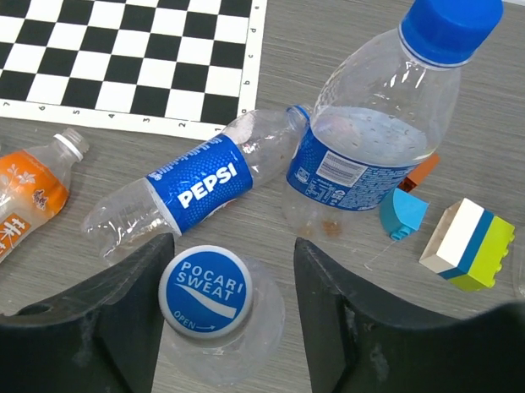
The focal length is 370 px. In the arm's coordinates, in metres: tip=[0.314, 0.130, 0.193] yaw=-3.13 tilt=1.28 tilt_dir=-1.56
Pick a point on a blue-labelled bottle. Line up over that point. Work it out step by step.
Blue-labelled bottle: pixel (170, 199)
Going straight down, the gripper lands at: (231, 305)
Error right in the image ≈ -0.049 m
Error up in the image ≈ 0.072 m
Image right, in the arm's axes = (cos(yaw), sin(yaw)) = (cos(-3.13), sin(-3.13)) = (-1.000, -0.012)
Image up, in the arm's axes = (-sin(yaw), cos(yaw)) = (0.012, -1.000)
Move = error right × image right + error up × image up = -0.049 × (-1.000, -0.012) + 0.072 × (0.012, -1.000) = (0.050, -0.071) m
Goal = tip + move = (0.314, 0.130) + (0.050, -0.071) = (0.364, 0.059) m
Distance to move = √(0.050² + (-0.071)²) = 0.087 m
Already lined up (within 0.02 m)? 0.087 ≥ 0.02, so no
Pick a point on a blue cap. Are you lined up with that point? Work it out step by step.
Blue cap: pixel (446, 25)
Going straight down, the gripper lands at: (231, 305)
Error right in the image ≈ 0.076 m
Error up in the image ≈ 0.066 m
Image right, in the arm's axes = (cos(yaw), sin(yaw)) = (cos(-3.13), sin(-3.13)) = (-1.000, -0.012)
Image up, in the arm's axes = (-sin(yaw), cos(yaw)) = (0.012, -1.000)
Move = error right × image right + error up × image up = 0.076 × (-1.000, -0.012) + 0.066 × (0.012, -1.000) = (-0.075, -0.067) m
Goal = tip + move = (0.314, 0.130) + (-0.075, -0.067) = (0.239, 0.063) m
Distance to move = √((-0.075)² + (-0.067)²) = 0.101 m
Lined up (within 0.02 m)? 0.101 ≥ 0.02, so no
